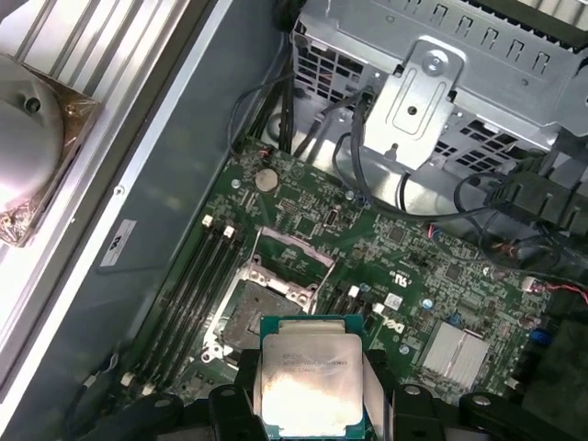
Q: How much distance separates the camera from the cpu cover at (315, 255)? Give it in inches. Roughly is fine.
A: ~12 in
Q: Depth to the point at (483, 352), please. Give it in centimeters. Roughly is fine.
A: ~30 cm
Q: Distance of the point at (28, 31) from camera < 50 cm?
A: yes
